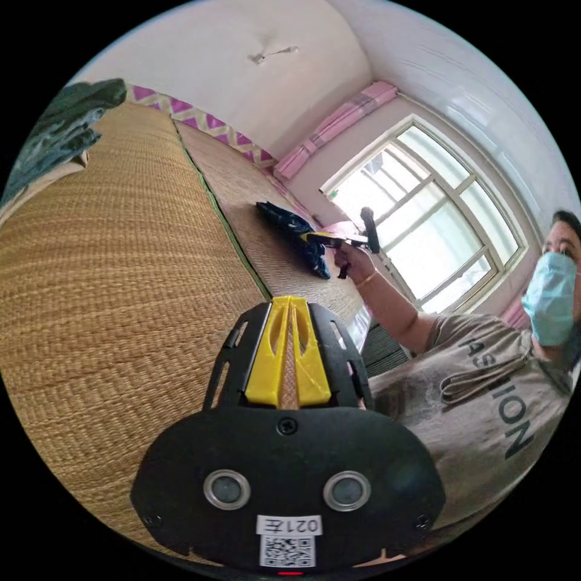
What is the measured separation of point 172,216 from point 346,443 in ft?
1.191

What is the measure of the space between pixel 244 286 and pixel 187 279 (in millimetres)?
107

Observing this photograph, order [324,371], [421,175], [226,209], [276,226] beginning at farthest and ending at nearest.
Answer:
1. [421,175]
2. [276,226]
3. [226,209]
4. [324,371]

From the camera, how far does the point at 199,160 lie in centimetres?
50.8

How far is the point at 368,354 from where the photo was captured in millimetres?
1703

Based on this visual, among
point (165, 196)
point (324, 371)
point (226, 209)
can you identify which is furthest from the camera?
point (226, 209)

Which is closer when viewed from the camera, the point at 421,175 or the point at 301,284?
the point at 301,284

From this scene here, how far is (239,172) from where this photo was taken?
83.1cm

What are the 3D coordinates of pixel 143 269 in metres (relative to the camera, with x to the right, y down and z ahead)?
(-0.185, -0.032, 0.163)

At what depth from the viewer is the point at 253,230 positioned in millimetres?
473

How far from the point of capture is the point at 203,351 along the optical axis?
6.74 inches

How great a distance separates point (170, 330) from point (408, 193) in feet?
7.699

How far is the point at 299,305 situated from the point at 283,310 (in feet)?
0.036

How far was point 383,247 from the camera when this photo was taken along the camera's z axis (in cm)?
179.6

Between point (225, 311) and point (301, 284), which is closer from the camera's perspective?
point (225, 311)

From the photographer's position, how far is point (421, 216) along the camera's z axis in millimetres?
1497

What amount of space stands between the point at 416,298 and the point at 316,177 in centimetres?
188.3

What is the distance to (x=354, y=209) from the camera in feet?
6.061

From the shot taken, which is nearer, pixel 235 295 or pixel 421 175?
pixel 235 295

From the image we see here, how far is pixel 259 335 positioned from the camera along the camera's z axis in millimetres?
89

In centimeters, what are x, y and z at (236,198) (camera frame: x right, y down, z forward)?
(-19.9, -34.3, 53.1)

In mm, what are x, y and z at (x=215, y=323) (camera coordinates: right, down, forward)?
(-100, 36, 208)
